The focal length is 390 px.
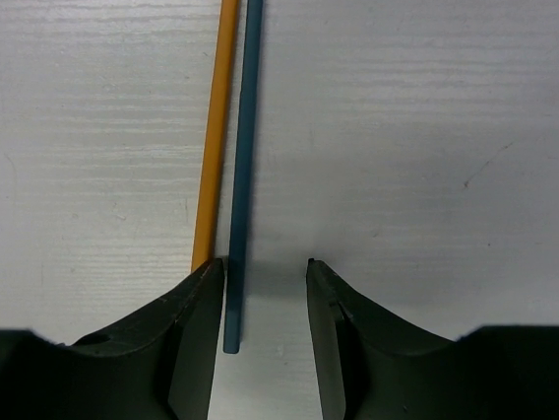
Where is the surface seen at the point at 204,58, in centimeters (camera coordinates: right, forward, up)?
(-2.5, 12.9, 5.0)

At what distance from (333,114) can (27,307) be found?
14.8cm

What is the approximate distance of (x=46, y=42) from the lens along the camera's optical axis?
12.8 cm

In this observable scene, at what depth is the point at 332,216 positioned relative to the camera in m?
0.144

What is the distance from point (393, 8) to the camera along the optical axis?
0.404ft

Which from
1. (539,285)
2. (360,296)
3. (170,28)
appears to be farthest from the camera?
(539,285)

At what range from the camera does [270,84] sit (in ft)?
0.429

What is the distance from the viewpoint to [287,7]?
0.406 ft

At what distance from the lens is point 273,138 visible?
0.446 ft

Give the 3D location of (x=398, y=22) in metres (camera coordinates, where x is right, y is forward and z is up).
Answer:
(0.038, 0.124, 0.059)

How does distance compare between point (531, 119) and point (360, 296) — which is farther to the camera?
point (531, 119)

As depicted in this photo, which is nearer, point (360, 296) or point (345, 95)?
point (360, 296)

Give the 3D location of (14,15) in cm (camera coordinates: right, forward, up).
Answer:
(-8.9, 12.6, 6.5)

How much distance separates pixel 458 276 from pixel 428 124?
0.059m

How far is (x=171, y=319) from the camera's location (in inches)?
3.38

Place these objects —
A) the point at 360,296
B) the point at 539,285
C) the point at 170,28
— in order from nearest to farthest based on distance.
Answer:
the point at 360,296 → the point at 170,28 → the point at 539,285

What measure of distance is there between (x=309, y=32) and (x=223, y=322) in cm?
11.4

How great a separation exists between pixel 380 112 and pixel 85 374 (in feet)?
0.385

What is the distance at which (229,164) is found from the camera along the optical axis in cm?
13.9

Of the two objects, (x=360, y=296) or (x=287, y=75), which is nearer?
(x=360, y=296)

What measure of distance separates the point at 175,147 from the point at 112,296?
69mm

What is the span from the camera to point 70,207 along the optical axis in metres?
0.146

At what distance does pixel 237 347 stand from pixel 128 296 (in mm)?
50
